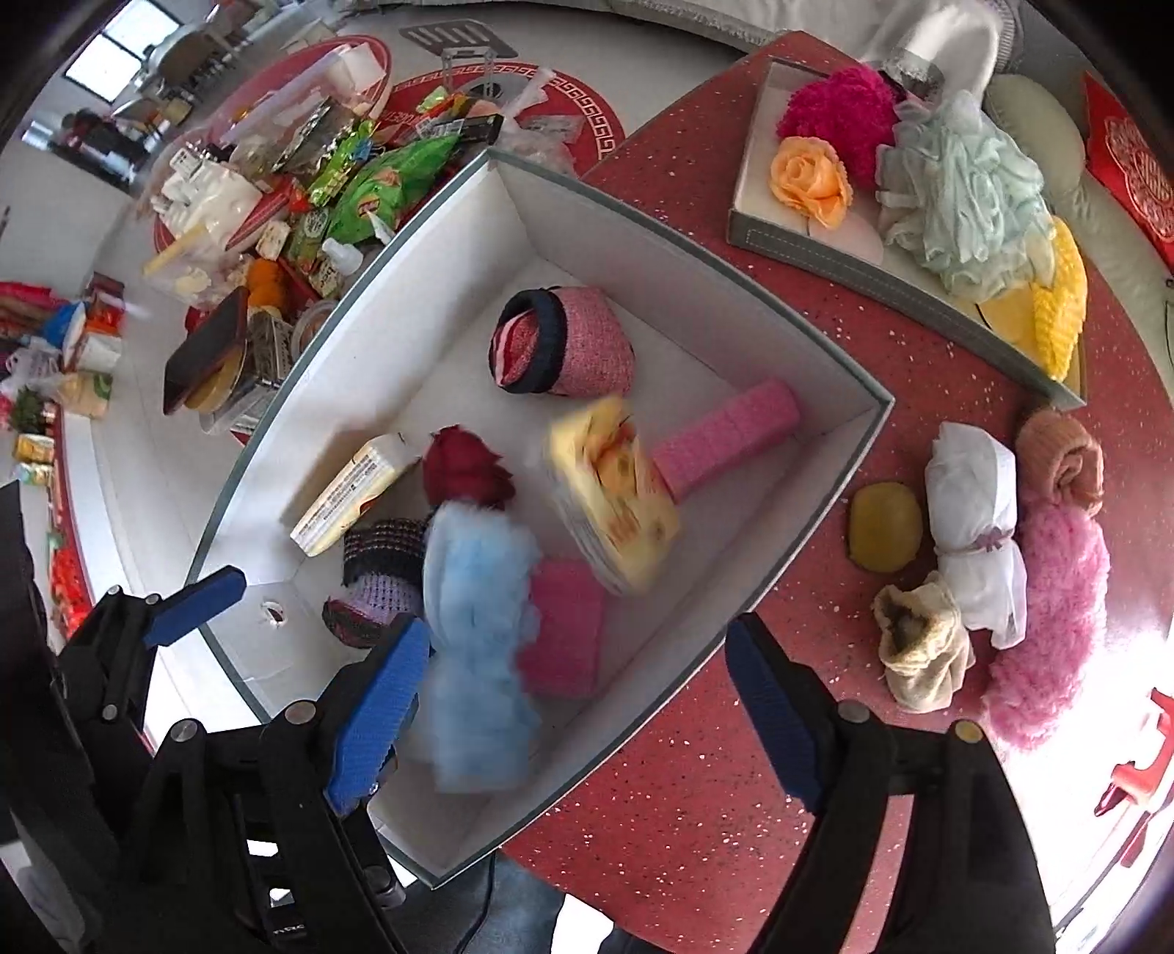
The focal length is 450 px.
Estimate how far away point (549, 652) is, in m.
0.22
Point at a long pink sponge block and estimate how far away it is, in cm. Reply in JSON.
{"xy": [726, 437], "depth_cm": 18.9}
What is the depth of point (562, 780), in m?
0.15
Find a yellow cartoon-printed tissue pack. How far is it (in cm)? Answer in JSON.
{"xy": [613, 495], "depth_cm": 18.7}
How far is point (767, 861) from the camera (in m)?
0.21
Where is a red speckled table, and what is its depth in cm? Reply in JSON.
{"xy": [734, 821], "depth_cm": 21.7}
